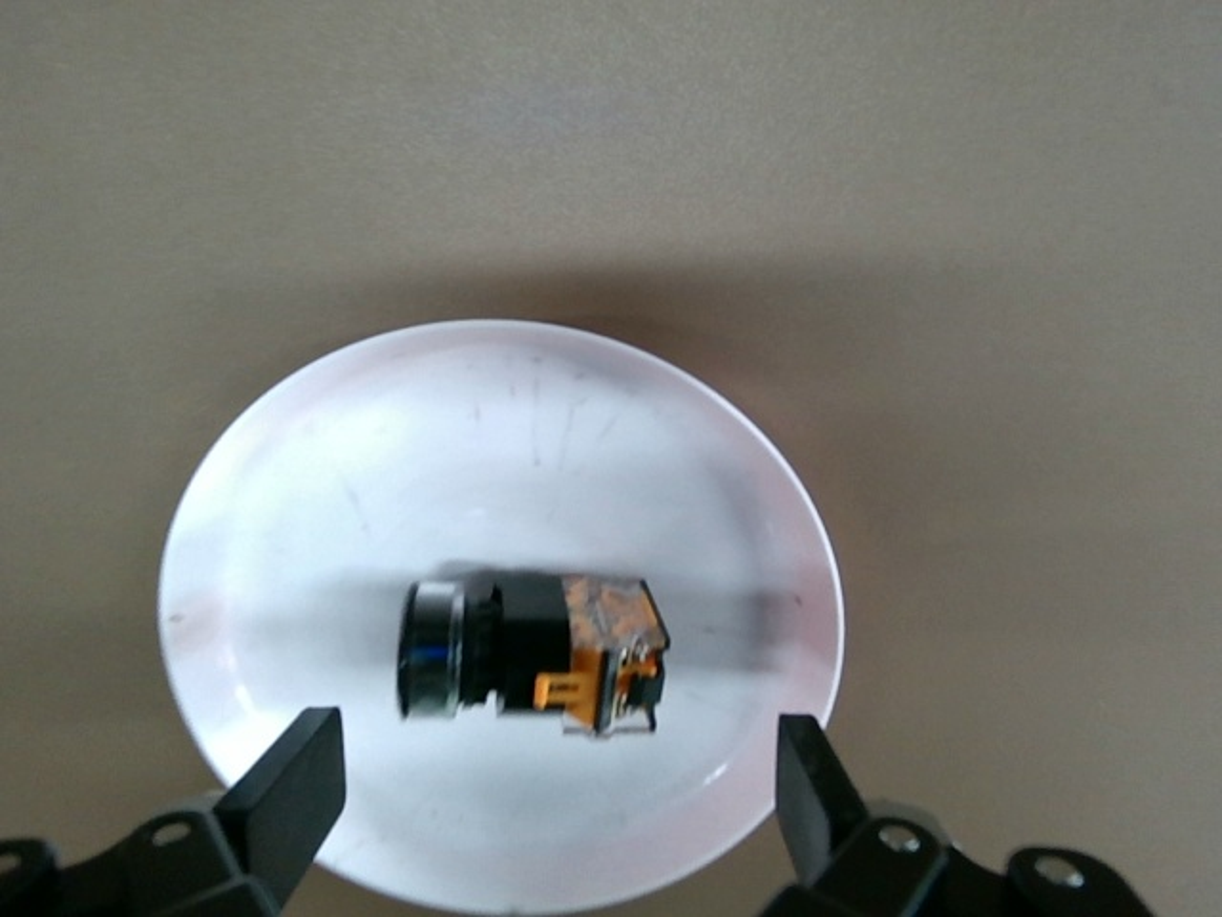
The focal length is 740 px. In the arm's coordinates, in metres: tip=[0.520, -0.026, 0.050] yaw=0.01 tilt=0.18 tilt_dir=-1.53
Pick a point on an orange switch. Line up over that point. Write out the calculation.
Orange switch: at (531, 650)
Spot straight below the gripper: (570, 676)
Offset right in the picture ≈ -0.009 m
Offset up in the picture ≈ 0.007 m
Picture right, in the arm's axes = (cos(yaw), sin(yaw)) = (cos(0.01), sin(0.01)) = (1.000, 0.010)
Picture up, in the arm's axes = (-sin(yaw), cos(yaw)) = (-0.010, 1.000)
Move = offset right × picture right + offset up × picture up = -0.009 × (1.000, 0.010) + 0.007 × (-0.010, 1.000) = (-0.009, 0.007) m
Goal = tip + move = (0.520, -0.026) + (-0.009, 0.007) = (0.511, -0.019) m
Distance to move = √((-0.009)² + 0.007²) = 0.011 m
Already lined up (within 0.02 m)? 0.011 < 0.02, so yes
